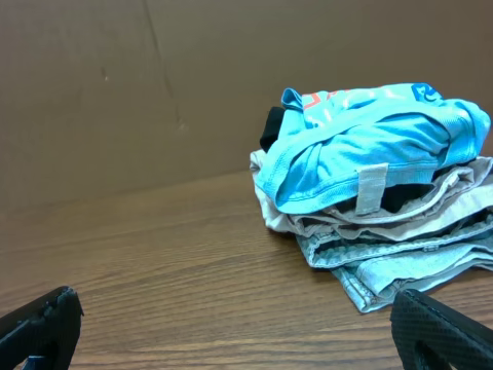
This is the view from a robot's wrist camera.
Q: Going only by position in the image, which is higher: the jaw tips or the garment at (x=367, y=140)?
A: the garment at (x=367, y=140)
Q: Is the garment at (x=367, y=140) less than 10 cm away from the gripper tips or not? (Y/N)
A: N
